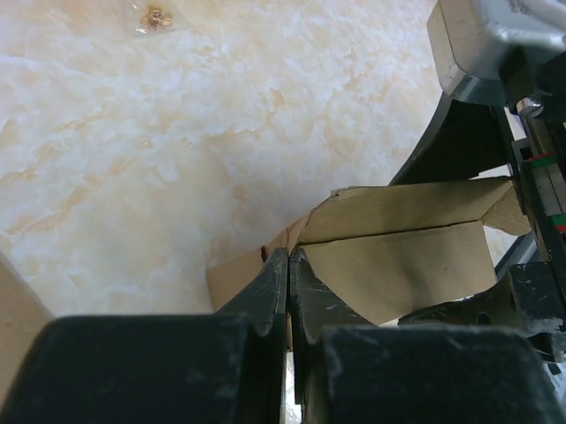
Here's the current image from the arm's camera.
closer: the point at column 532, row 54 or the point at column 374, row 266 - The point at column 532, row 54.
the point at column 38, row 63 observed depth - 23.6 centimetres.
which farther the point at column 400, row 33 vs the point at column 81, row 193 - The point at column 400, row 33.
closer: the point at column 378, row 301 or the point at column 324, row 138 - The point at column 378, row 301.
